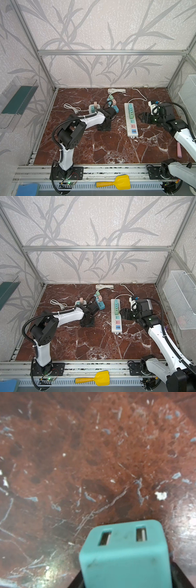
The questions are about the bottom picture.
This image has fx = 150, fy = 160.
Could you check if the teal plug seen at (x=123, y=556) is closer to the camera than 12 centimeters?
Yes
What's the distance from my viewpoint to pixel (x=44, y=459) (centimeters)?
8.7 centimeters
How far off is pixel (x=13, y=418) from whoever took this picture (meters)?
0.084 meters
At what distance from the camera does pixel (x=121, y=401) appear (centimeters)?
6.8 centimeters
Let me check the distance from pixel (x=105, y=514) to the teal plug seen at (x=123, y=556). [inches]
1.1 inches
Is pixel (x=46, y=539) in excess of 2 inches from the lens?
Yes
